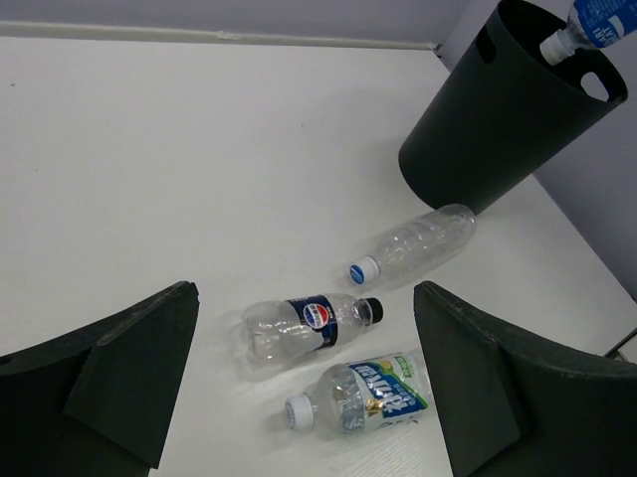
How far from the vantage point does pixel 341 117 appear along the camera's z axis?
25.36 inches

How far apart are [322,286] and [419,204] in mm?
232

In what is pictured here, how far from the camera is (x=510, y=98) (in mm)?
447

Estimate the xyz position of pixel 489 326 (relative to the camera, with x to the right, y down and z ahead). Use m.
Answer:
(0.041, 0.020, 0.095)

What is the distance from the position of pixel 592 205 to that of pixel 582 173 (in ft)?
0.21

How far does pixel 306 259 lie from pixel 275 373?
0.14 metres

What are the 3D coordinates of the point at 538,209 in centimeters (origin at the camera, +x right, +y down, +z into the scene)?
(40.3, -6.5, 71.6)

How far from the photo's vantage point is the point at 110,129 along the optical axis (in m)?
0.47

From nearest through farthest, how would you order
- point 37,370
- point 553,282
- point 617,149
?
point 37,370, point 553,282, point 617,149

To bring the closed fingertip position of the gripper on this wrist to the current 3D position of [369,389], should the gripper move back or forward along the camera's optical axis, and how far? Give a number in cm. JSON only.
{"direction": "forward", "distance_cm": 20.3}

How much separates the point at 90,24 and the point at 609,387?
0.72 meters

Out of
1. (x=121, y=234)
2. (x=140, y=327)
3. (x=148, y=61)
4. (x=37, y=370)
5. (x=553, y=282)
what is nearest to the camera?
(x=37, y=370)

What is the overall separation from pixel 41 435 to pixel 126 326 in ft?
0.11

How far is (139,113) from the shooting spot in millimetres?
501

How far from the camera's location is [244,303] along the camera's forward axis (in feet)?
1.37

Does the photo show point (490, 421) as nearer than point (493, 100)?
Yes

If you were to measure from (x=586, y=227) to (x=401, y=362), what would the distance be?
60.9cm

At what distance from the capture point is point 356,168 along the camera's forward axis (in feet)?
1.95

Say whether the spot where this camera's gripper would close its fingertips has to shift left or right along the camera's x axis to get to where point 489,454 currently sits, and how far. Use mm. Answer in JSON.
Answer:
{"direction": "right", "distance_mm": 43}

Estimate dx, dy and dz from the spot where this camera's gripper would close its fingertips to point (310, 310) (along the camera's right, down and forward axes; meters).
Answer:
(-0.005, 0.049, 0.233)

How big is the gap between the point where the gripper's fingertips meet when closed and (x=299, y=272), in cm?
31.4

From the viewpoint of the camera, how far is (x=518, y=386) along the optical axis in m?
0.07

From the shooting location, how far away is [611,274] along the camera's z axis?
0.69 m

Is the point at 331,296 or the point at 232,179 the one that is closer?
the point at 331,296

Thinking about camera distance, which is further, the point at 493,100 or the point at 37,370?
the point at 493,100

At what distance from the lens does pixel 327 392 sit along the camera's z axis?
1.157 ft

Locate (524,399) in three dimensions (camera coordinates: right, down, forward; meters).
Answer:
(0.037, 0.029, 0.071)
